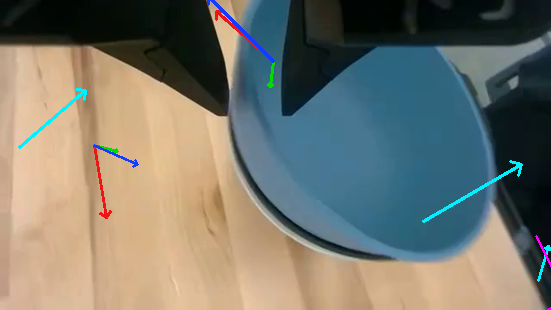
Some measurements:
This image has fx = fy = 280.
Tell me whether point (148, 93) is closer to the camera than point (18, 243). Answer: no
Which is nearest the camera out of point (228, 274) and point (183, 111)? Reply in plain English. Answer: Between point (228, 274) and point (183, 111), the one more in the foreground is point (228, 274).
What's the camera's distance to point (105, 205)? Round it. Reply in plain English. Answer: The estimated depth of point (105, 205) from the camera is 20 centimetres.
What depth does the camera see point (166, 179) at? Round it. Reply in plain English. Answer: The camera is separated from point (166, 179) by 22 centimetres.
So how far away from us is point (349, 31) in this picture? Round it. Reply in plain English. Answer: The z-distance from the camera to point (349, 31) is 3 centimetres.
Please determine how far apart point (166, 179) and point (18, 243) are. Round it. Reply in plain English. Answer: The Euclidean distance from point (166, 179) to point (18, 243) measures 10 centimetres.
